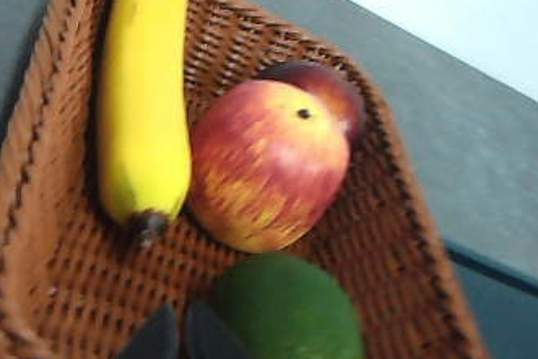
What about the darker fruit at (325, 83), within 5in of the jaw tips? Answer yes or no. no
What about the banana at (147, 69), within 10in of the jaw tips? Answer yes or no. yes
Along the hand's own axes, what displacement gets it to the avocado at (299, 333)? 1.4in right, then 2.6in down, then 3.7in forward
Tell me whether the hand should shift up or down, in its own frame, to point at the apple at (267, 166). down
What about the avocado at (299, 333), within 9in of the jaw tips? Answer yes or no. yes
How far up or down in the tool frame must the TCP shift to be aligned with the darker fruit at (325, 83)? 1.0in down
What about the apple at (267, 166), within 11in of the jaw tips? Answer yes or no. yes
